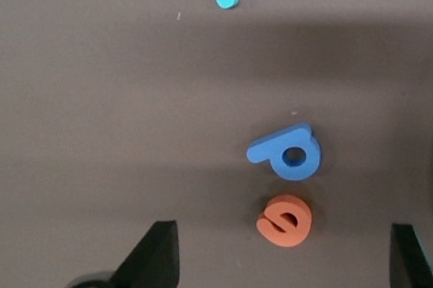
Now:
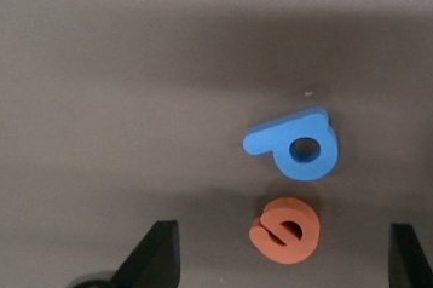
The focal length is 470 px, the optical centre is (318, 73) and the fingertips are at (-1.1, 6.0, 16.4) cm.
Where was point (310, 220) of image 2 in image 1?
[303, 211]
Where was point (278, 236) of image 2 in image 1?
[279, 225]
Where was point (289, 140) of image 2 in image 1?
[282, 150]
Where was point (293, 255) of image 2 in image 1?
[291, 240]
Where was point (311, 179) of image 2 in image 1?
[301, 179]
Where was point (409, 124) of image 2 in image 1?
[374, 130]
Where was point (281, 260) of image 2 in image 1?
[282, 244]
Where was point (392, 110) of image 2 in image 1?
[360, 121]
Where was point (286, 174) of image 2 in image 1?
[281, 176]
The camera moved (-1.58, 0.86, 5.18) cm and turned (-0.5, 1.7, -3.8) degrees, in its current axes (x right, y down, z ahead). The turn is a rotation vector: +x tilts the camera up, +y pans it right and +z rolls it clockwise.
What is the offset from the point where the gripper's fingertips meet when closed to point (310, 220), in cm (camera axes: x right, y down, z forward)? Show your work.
Same point in image 1: (303, 211)
Lens distortion: small
With the camera's turn undone = (303, 211) rotated by (0.5, -1.7, 3.8) degrees = (280, 205)
Shift in x = 280 − 310 = -30 px
Pixels from centre = 280 − 318 = -38 px
Depth = (focal length × move right − pixels from centre × move ahead) / shift = (470 × (-1.58) − (-38) × 5.18) / (-30) = (-742.6 − (-196.84)) / (-30) = -545.76 / (-30) = 18.2 cm
Right of the camera = (x − centre x) × depth / focal length = (310 − 318) × 18.2 / 470 = -0.3 cm
Down from the camera = (y − centre y) × depth / focal length = (220 − 73) × 18.2 / 470 = 5.7 cm
From the fingertips = (right, down, depth) − fingertips = (-0.3, 5.7, 18.2) − (-1.1, 6.0, 16.4) = (0.8, -0.3, 1.8) cm
If I closed now, would that point be between the fingertips? no
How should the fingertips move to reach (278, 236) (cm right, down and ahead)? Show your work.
Same point in image 1: (279, 225)
Lens distortion: small
With the camera's turn undone = (279, 225) rotated by (0.5, -1.7, 3.8) degrees = (255, 218)
Shift in x = 255 − 278 = -23 px
Pixels from centre = 255 − 318 = -63 px
Depth = (focal length × move right − pixels from centre × move ahead) / shift = (470 × (-1.58) − (-63) × 5.18) / (-23) = (-742.6 − (-326.34)) / (-23) = -416.26 / (-23) = 18.1 cm
Right of the camera = (x − centre x) × depth / focal length = (278 − 318) × 18.1 / 470 = -1.5 cm
Down from the camera = (y − centre y) × depth / focal length = (236 − 73) × 18.1 / 470 = 6.3 cm
From the fingertips = (right, down, depth) − fingertips = (-1.5, 6.3, 18.1) − (-1.1, 6.0, 16.4) = (-0.4, 0.3, 1.7) cm
If I closed now, would that point be between the fingertips? no
